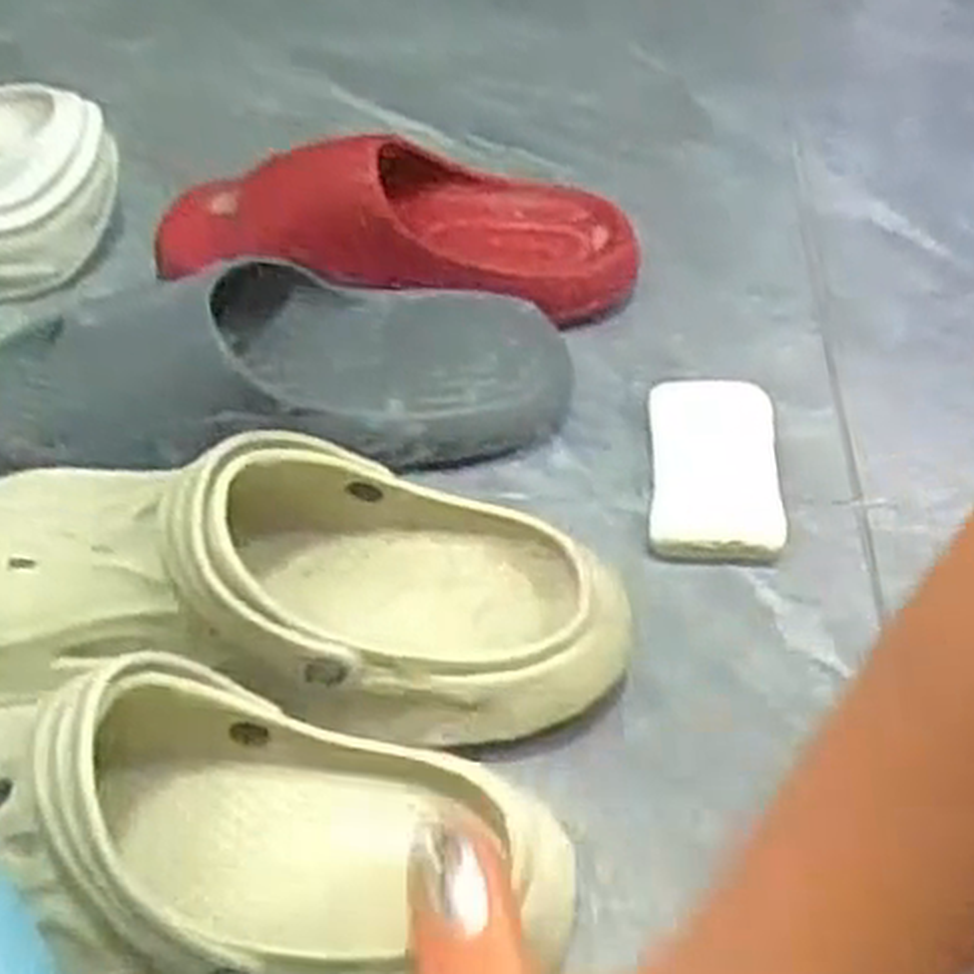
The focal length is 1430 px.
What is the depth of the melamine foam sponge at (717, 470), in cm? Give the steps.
Edges: (717, 380), (717, 561)
Real span ≈ 8.5 cm
Apparent span = 561 − 380 = 181 px
Depth = focal length × real span ÷ apparent span = 1430 × 8.5 ÷ 181 = 67.2 cm
